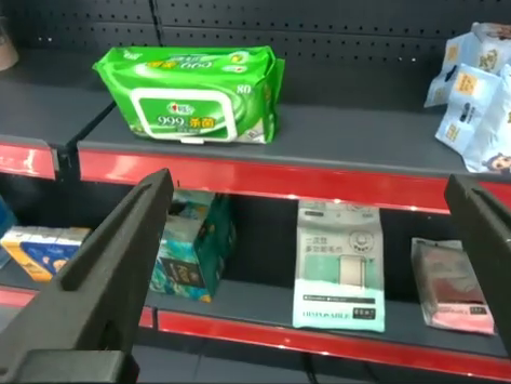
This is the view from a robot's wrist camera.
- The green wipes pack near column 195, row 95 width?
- ~0.107 metres
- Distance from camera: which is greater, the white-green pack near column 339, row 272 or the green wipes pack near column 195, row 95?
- the white-green pack
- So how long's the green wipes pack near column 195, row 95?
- ~0.184 metres
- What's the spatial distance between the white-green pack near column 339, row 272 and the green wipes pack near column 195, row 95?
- ~0.435 metres
